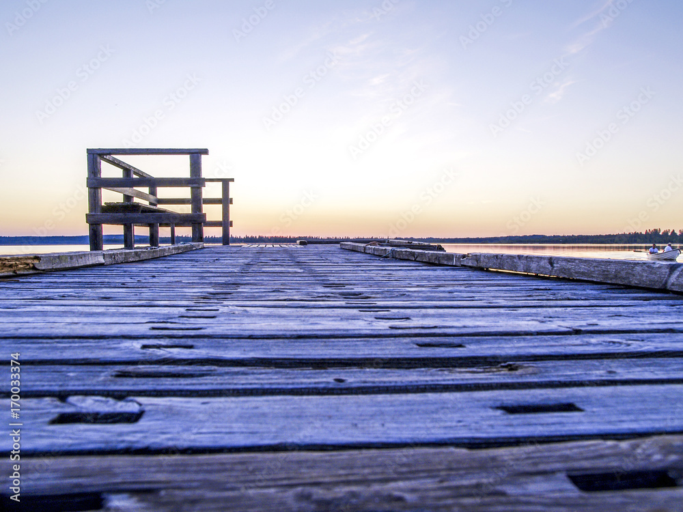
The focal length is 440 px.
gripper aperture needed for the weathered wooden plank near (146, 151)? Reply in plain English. I'd estimate 7 centimetres.
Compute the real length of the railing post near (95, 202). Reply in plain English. Looks like 98 centimetres.
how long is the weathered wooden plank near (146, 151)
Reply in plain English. I'd put the weathered wooden plank near (146, 151) at 129 centimetres.
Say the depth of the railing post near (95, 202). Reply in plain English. About 454 centimetres from the camera.
